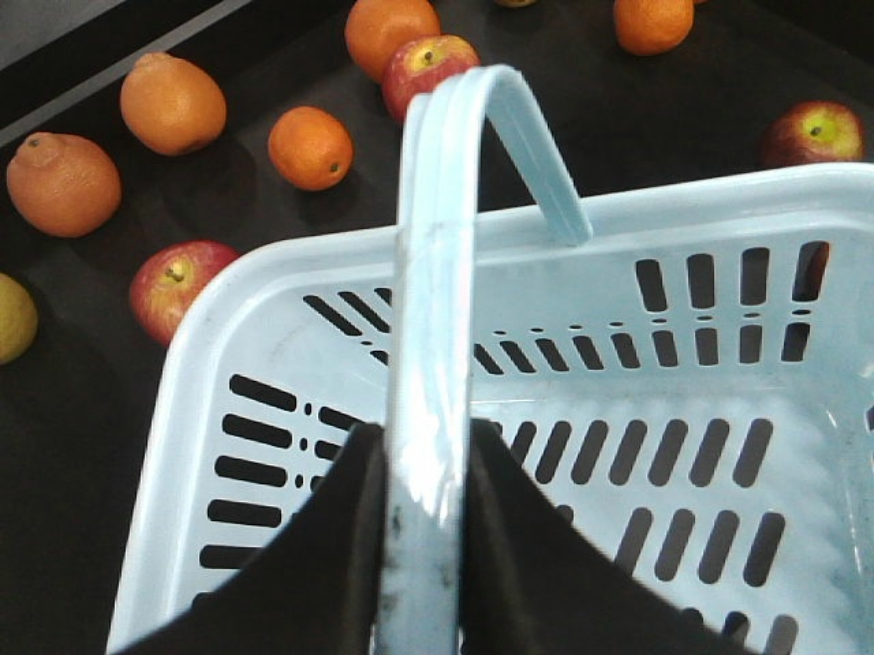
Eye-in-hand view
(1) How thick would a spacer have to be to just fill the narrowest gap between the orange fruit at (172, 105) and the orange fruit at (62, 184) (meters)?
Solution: 0.031 m
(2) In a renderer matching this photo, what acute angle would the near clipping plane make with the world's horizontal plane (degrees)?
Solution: 29°
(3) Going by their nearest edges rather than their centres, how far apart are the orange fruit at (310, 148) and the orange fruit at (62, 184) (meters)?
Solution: 0.146 m
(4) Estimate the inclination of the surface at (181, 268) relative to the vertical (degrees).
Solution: 86°
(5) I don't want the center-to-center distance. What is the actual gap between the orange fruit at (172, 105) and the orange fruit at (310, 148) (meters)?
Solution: 0.077 m
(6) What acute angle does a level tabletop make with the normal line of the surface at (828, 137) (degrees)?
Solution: 72°
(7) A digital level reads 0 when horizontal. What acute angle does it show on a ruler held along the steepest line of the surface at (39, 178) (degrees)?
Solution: 37°
